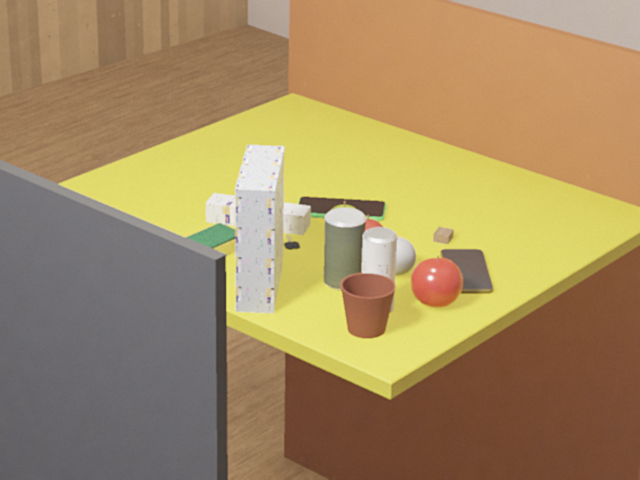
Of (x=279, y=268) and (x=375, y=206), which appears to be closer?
(x=279, y=268)

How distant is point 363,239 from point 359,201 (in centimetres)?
41.6

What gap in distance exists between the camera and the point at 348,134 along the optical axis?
326.6 cm

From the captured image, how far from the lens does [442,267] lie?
2580 millimetres

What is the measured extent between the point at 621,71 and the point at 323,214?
58.6cm

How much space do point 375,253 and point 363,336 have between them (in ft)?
0.425

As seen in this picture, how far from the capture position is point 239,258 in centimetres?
254.8

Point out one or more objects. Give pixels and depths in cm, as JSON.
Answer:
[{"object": "block", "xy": [443, 235], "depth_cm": 281.9}, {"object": "cup", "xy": [367, 303], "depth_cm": 247.9}]

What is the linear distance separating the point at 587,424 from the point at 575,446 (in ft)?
0.211

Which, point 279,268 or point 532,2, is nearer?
point 279,268

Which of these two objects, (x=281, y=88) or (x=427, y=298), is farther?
(x=281, y=88)

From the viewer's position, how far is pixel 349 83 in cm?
335.1

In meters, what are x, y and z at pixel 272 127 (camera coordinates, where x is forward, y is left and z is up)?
(3.291, 0.095, 0.225)

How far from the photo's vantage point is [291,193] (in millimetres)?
3003

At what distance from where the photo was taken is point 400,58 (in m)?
3.240

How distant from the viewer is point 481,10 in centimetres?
308.7

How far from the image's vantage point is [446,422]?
11.420ft

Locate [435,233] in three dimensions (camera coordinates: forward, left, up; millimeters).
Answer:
(2825, -199, 11)
